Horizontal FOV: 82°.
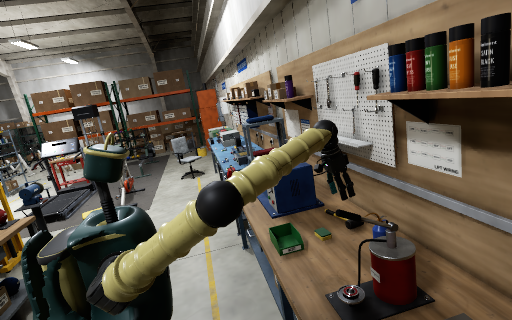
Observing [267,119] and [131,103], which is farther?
[131,103]

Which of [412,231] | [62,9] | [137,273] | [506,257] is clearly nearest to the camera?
[137,273]

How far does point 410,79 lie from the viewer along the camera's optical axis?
1132 mm

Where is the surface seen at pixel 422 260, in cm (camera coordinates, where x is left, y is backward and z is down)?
(-77.2, -137.0, 46.6)

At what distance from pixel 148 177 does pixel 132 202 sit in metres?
2.067

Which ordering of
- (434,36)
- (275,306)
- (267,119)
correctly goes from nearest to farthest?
(434,36)
(275,306)
(267,119)

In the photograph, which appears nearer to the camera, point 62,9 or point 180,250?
point 180,250

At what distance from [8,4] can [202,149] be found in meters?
8.505

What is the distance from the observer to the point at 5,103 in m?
16.143

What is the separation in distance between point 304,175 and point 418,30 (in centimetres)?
111.6

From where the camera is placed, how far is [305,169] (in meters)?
2.072

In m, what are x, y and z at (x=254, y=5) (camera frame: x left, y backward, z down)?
(0.019, -3.666, -1.916)

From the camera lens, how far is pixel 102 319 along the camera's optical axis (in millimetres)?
1036

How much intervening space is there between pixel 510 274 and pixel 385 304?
1.467 feet

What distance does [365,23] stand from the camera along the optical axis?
1626 mm

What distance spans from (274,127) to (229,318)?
2.232 m

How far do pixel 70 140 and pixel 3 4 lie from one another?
7368 mm

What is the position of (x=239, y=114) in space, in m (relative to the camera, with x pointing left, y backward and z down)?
(0.301, -5.399, -0.831)

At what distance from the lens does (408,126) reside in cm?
141.1

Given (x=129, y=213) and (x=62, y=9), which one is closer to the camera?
(x=129, y=213)

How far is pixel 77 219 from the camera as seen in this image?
548.7 centimetres

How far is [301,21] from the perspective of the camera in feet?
7.951

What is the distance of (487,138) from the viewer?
1.042m
